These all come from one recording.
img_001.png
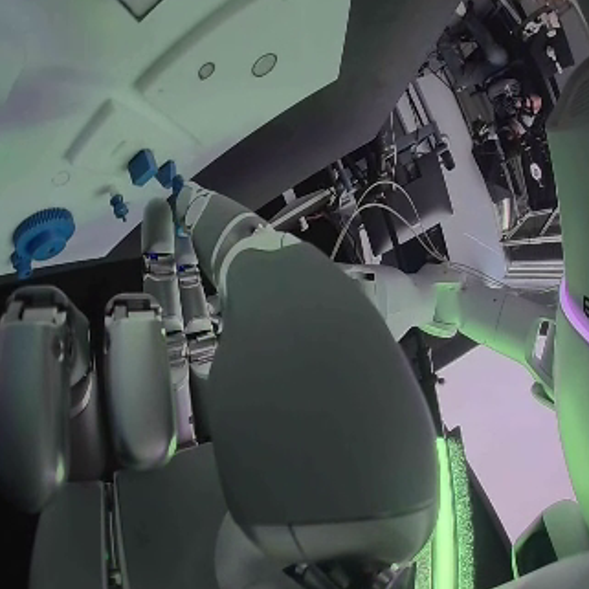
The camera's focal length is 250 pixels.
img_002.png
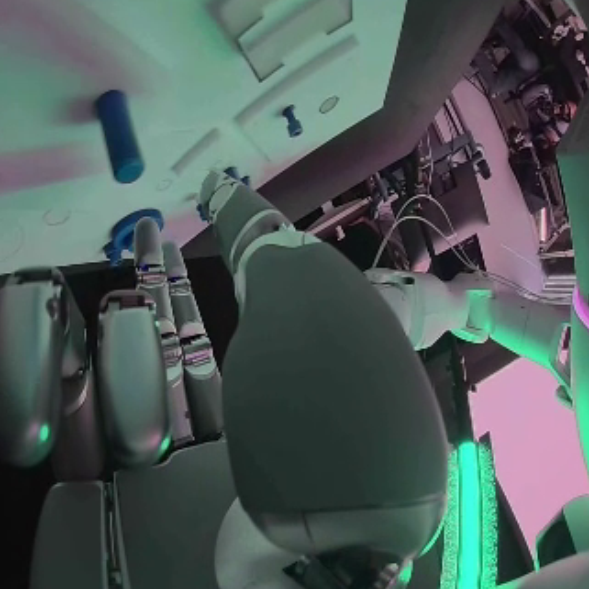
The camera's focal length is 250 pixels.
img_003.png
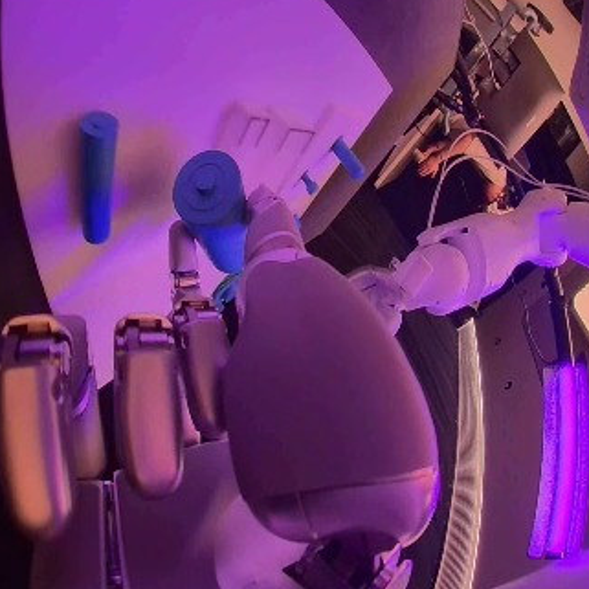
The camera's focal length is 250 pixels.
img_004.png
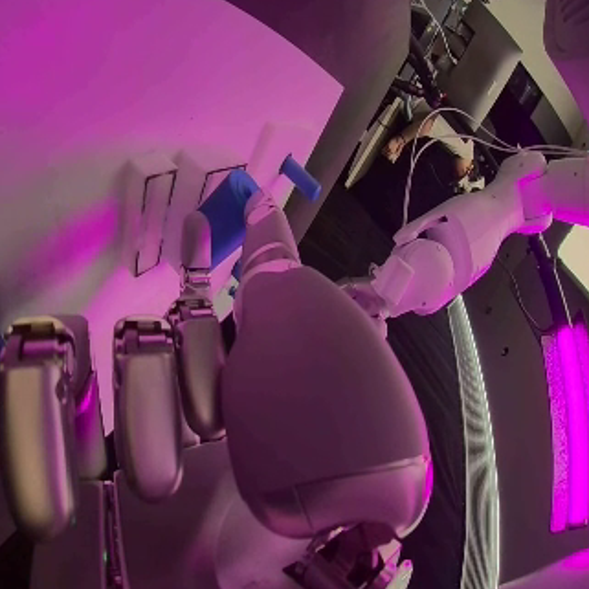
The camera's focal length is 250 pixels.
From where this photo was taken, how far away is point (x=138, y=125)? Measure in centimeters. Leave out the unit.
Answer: 7.8
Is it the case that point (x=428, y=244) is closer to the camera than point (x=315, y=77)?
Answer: no
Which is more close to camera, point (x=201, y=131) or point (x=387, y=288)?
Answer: point (x=201, y=131)
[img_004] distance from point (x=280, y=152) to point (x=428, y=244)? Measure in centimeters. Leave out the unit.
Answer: 24.9
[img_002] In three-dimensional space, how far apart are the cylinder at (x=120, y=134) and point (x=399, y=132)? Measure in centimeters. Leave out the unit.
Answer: 51.2
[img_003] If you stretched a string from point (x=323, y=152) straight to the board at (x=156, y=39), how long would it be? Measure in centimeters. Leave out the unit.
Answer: 22.1
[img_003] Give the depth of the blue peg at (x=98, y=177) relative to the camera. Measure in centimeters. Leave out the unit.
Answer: 6.6
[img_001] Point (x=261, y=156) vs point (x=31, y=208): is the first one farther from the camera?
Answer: yes
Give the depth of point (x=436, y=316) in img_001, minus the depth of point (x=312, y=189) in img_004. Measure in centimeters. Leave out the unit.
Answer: 24.6
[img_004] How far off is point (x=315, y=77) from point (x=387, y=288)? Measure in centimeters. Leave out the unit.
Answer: 23.8
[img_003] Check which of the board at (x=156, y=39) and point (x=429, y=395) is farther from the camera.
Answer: point (x=429, y=395)
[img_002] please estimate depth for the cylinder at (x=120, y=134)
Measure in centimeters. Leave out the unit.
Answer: 8.2
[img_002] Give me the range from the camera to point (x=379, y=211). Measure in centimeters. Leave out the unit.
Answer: 153.2
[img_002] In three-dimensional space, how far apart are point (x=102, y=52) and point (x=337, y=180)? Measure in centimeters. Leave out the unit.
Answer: 53.0
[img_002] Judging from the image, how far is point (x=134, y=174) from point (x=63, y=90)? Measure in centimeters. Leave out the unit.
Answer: 5.5
